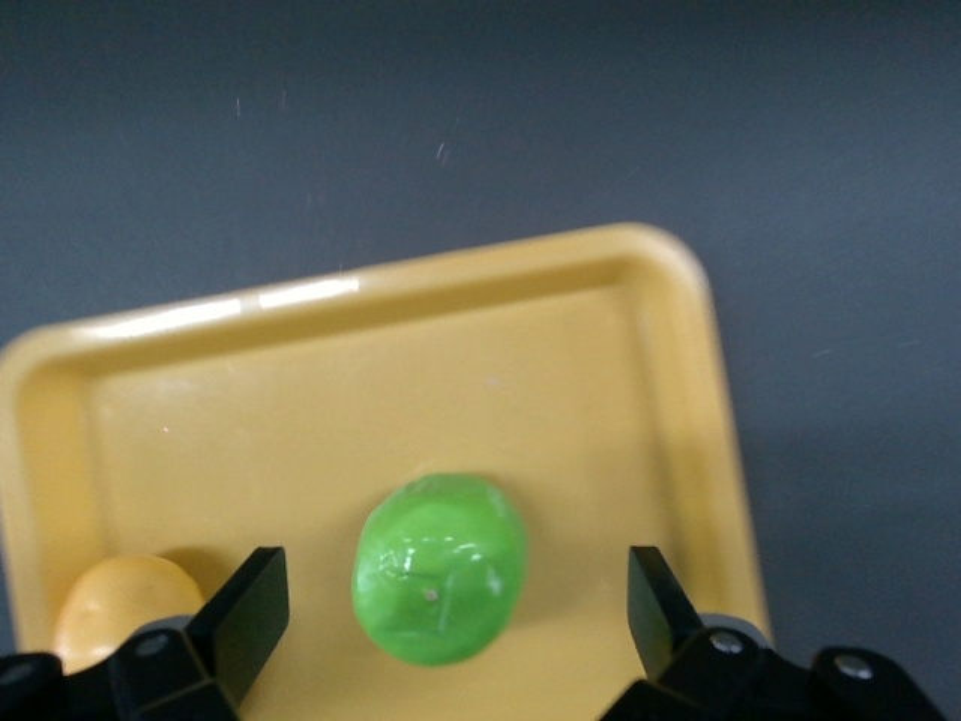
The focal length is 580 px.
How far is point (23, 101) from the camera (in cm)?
29.4
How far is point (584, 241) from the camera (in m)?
0.27
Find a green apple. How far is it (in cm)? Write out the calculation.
Position in the image: (440, 568)
Endpoints: (353, 570), (526, 570)
Size in pixels = 526 - 353 = 173 px
Real size ≈ 6.9 cm
Distance from the camera = focal length * real size / size in pixels = 580 * 6.9 / 173 = 23.1 cm
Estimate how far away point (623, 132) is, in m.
0.29
